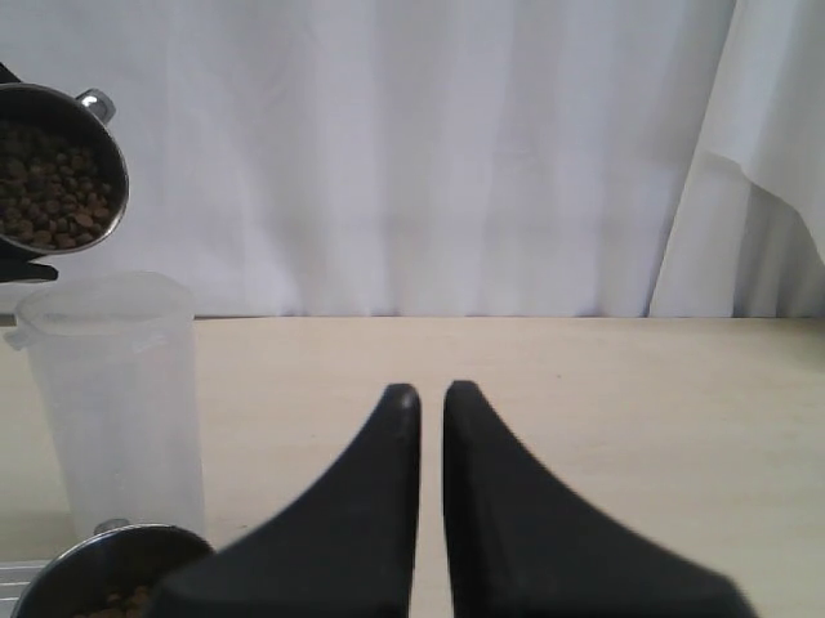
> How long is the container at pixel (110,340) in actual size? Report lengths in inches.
5.0 inches
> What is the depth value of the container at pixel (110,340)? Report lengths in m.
0.301 meters
